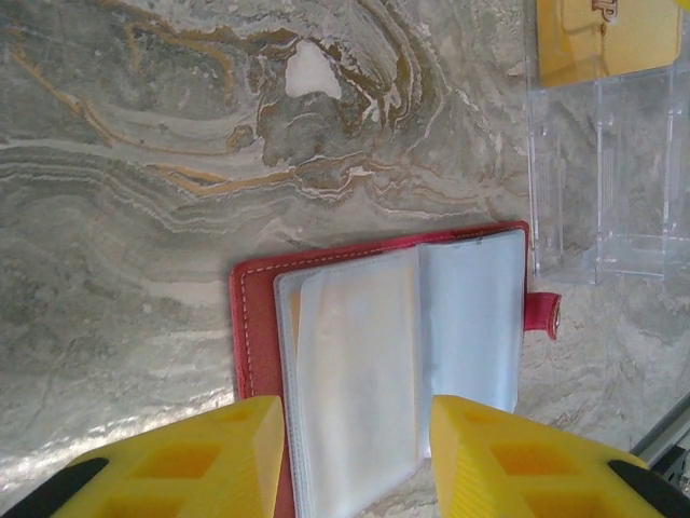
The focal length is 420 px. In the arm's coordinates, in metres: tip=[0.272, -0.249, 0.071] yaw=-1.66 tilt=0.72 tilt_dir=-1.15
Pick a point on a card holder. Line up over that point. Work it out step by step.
Card holder: pixel (391, 329)
Spot straight below the gripper: (256, 354)
Error right in the picture ≈ 0.052 m
Error up in the picture ≈ 0.001 m
Picture right, in the arm's axes = (cos(yaw), sin(yaw)) = (cos(-1.66), sin(-1.66)) = (-0.089, -0.996)
Picture up, in the arm's axes = (-sin(yaw), cos(yaw)) = (0.996, -0.089)
Move = error right * picture right + error up * picture up = 0.052 * (-0.089, -0.996) + 0.001 * (0.996, -0.089) = (-0.004, -0.052) m
Target = tip + move = (0.272, -0.249) + (-0.004, -0.052) = (0.268, -0.301) m
Distance to move = sqrt((-0.004)^2 + (-0.052)^2) = 0.052 m
Already lined up (within 0.02 m)? 0.052 >= 0.02, so no
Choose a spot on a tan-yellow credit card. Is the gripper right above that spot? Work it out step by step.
Tan-yellow credit card: pixel (590, 38)
Spot straight below the gripper: (256, 354)
Error right in the picture ≈ 0.164 m
Error up in the picture ≈ 0.125 m
Picture right, in the arm's axes = (cos(yaw), sin(yaw)) = (cos(-1.66), sin(-1.66)) = (-0.089, -0.996)
Picture up, in the arm's axes = (-sin(yaw), cos(yaw)) = (0.996, -0.089)
Move = error right * picture right + error up * picture up = 0.164 * (-0.089, -0.996) + 0.125 * (0.996, -0.089) = (0.110, -0.174) m
Target = tip + move = (0.272, -0.249) + (0.110, -0.174) = (0.382, -0.423) m
Distance to move = sqrt(0.110^2 + (-0.174)^2) = 0.206 m
Lined up (within 0.02 m)? 0.206 >= 0.02, so no
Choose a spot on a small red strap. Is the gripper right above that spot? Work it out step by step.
Small red strap: pixel (542, 307)
Spot straight below the gripper: (256, 354)
Error right in the picture ≈ 0.154 m
Error up in the picture ≈ -0.005 m (as if seen from straight overhead; perspective puts the point's pixel above the landing spot)
Picture right, in the arm's axes = (cos(yaw), sin(yaw)) = (cos(-1.66), sin(-1.66)) = (-0.089, -0.996)
Picture up, in the arm's axes = (-sin(yaw), cos(yaw)) = (0.996, -0.089)
Move = error right * picture right + error up * picture up = 0.154 * (-0.089, -0.996) + (-0.005) * (0.996, -0.089) = (-0.019, -0.153) m
Target = tip + move = (0.272, -0.249) + (-0.019, -0.153) = (0.253, -0.402) m
Distance to move = sqrt((-0.019)^2 + (-0.153)^2) = 0.154 m
Lined up (within 0.02 m)? 0.154 >= 0.02, so no
